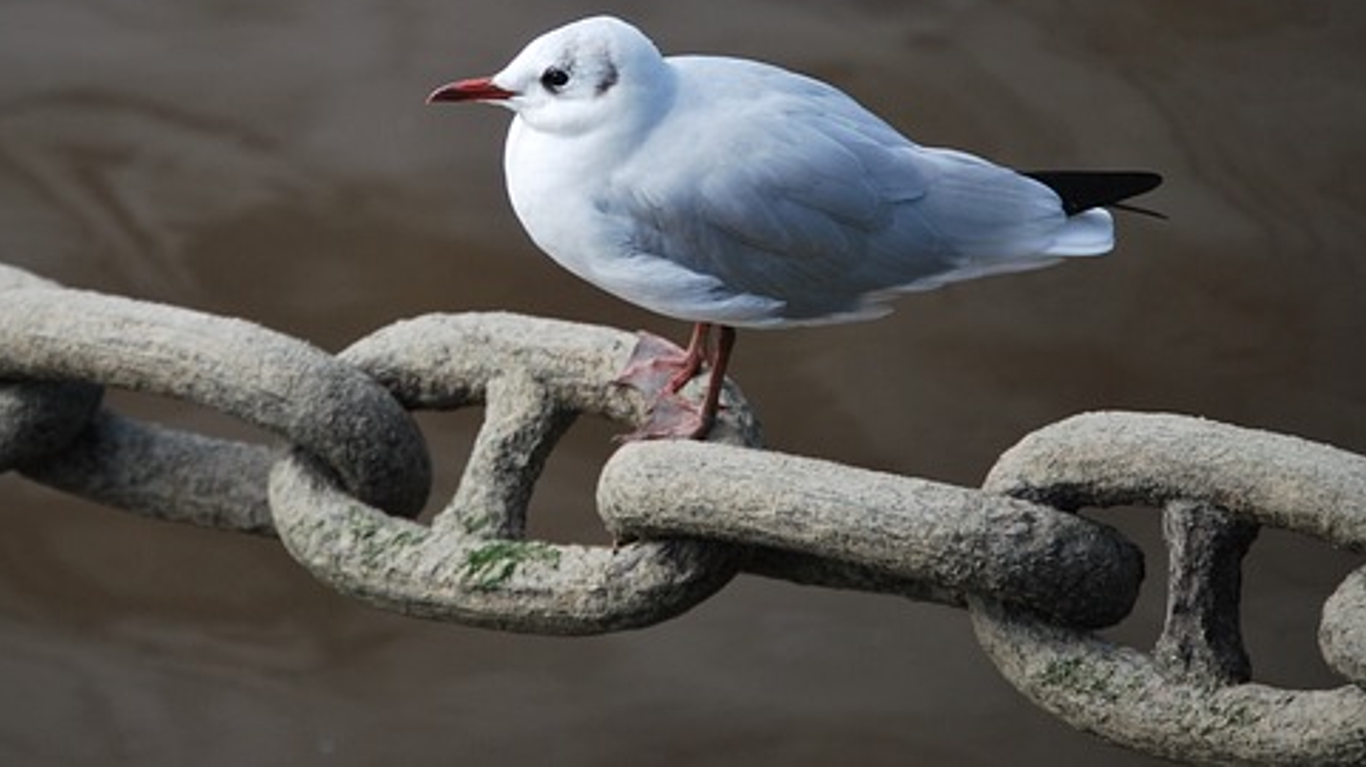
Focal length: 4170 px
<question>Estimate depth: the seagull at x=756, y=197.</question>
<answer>approximately 178.9 cm</answer>
